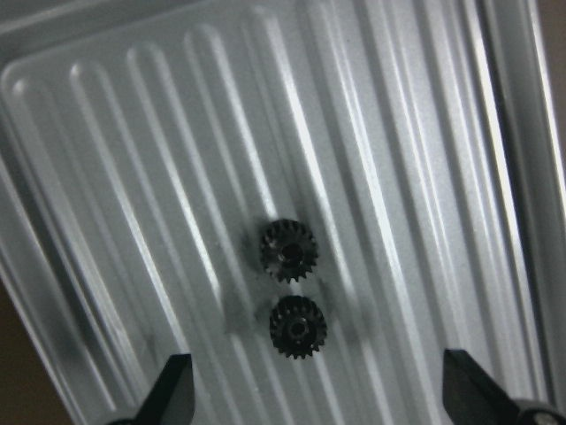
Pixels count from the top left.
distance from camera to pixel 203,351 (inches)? Depth: 6.5 in.
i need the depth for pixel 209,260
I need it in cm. That's 15.7 cm.
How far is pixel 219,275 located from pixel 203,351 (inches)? Looks like 1.3 in.
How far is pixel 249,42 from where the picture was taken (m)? The camera is 0.143 m from pixel 249,42.
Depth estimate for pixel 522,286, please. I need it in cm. I'd say 16.9 cm.
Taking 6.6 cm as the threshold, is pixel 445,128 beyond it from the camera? yes
